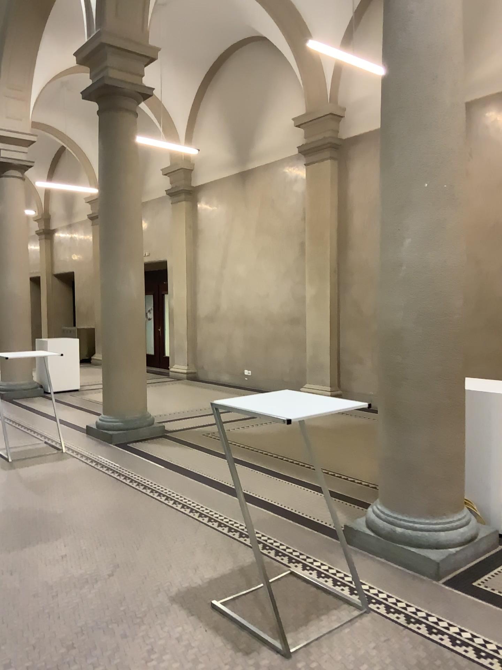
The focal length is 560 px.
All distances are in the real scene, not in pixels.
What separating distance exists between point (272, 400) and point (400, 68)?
221 centimetres

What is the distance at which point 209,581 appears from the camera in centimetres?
323

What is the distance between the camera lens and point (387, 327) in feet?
11.7

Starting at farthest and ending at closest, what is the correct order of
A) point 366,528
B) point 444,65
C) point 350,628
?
point 366,528
point 444,65
point 350,628

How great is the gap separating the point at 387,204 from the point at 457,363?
110cm

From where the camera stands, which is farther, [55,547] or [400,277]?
[55,547]

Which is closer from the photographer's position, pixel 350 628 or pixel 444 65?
pixel 350 628

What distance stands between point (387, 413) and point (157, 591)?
1.75 metres

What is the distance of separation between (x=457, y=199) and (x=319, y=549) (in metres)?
2.40

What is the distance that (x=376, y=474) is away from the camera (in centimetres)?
376

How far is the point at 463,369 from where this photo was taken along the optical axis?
349cm

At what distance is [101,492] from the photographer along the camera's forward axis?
15.5ft

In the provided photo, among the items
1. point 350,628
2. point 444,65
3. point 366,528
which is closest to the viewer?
point 350,628

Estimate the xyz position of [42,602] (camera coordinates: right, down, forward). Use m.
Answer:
(-1.13, 1.49, 3.02)

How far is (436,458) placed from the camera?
3441mm

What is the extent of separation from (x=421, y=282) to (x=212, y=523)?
2.26m

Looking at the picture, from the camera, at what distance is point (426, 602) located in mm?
2980

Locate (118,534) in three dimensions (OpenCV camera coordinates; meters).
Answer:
(-0.92, 1.44, 3.89)

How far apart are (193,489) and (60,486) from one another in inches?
45.6

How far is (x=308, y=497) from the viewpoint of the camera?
4.59m

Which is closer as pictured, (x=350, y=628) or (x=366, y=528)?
(x=350, y=628)

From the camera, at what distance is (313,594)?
3.03 meters

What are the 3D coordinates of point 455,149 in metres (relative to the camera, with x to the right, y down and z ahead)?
(1.24, -1.08, 3.36)
